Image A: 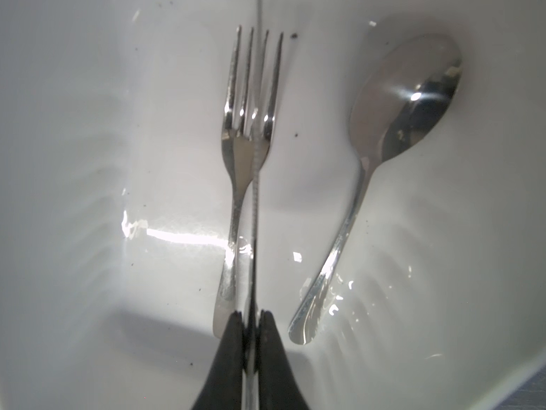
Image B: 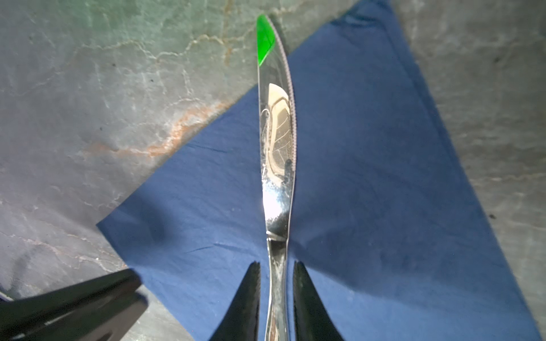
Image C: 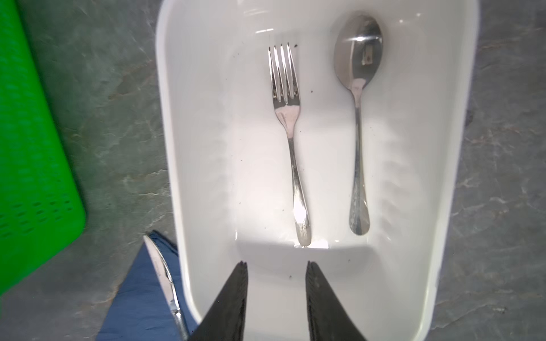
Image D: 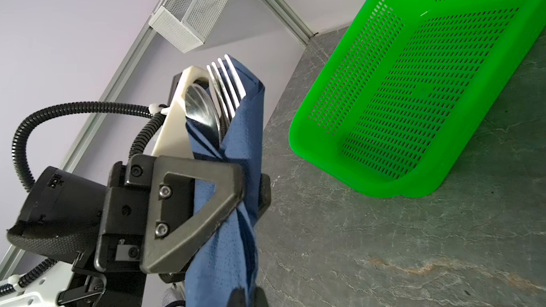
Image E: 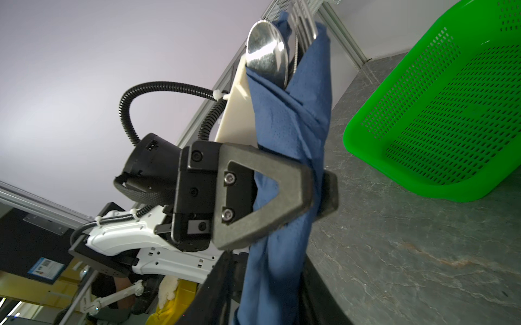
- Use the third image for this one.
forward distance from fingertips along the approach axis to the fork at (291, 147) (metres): 0.099
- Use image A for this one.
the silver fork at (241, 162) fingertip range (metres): 0.066
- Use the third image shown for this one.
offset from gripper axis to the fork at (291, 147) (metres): 0.016 to the right; 0.022 up
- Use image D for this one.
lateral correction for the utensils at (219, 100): left
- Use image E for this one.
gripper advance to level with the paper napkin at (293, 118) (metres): 0.013
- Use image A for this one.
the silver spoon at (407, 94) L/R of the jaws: right
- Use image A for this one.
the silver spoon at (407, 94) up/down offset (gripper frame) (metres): 0.078 up
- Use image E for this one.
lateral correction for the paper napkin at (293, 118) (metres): 0.013 to the right
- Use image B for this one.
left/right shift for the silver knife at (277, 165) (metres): 0.002 to the right
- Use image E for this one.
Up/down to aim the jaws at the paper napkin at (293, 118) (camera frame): up
